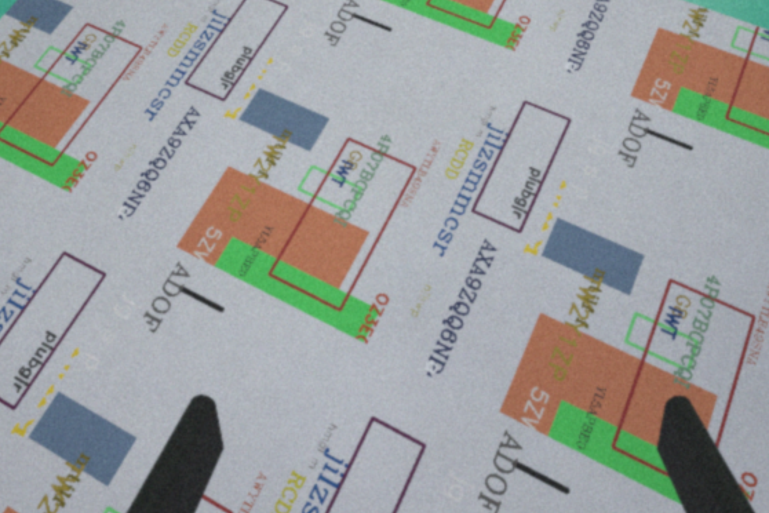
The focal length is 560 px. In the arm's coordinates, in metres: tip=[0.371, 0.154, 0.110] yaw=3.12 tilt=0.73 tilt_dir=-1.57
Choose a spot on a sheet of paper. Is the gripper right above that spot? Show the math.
Sheet of paper: at (412, 222)
Going straight down, the gripper lands at: (442, 414)
Offset right in the picture ≈ -0.007 m
Offset up in the picture ≈ 0.046 m
Picture right, in the arm's axes = (cos(yaw), sin(yaw)) = (cos(3.12), sin(3.12)) = (-1.000, 0.022)
Picture up, in the arm's axes = (-sin(yaw), cos(yaw)) = (-0.022, -1.000)
Move = offset right · picture right + offset up · picture up = -0.007 · (-1.000, 0.022) + 0.046 · (-0.022, -1.000) = (0.006, -0.046) m
Target = tip + move = (0.371, 0.154) + (0.006, -0.046) = (0.377, 0.108) m
Length of the move = √(0.006² + (-0.046)²) = 0.046 m
Lined up (within 0.02 m)? 0.046 ≥ 0.02, so no
